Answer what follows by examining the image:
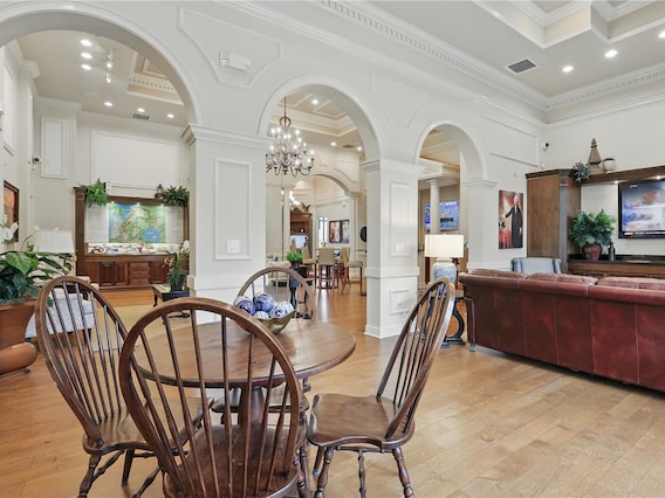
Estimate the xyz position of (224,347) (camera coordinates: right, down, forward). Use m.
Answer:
(-0.27, 0.25, 0.93)

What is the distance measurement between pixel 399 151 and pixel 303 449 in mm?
3810

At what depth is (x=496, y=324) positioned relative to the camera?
3591 millimetres

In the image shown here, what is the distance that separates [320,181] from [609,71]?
33.9 ft

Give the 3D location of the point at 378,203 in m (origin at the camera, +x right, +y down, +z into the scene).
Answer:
(0.57, -0.55, 4.47)

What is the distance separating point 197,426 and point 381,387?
2.69 ft

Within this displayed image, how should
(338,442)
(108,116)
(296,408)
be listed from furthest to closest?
(108,116), (338,442), (296,408)

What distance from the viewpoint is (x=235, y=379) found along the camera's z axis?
1.14 m

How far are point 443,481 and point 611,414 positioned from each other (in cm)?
148

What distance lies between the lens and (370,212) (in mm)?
4585

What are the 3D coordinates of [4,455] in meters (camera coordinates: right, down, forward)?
(-1.78, 1.12, 2.09)

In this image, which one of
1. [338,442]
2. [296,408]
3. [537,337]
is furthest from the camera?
[537,337]

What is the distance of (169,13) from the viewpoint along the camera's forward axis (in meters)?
3.13

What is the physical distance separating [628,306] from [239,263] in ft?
10.3

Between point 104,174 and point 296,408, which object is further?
point 104,174

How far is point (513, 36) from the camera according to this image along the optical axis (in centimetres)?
438

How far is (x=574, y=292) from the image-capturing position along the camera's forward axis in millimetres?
2889

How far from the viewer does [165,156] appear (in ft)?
29.5

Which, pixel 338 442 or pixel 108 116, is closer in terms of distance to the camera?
pixel 338 442

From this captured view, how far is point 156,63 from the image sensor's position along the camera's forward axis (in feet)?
10.6

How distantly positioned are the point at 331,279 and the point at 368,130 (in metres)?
5.58

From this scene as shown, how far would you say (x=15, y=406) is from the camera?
2.72 metres

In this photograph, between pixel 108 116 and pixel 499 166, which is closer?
pixel 499 166
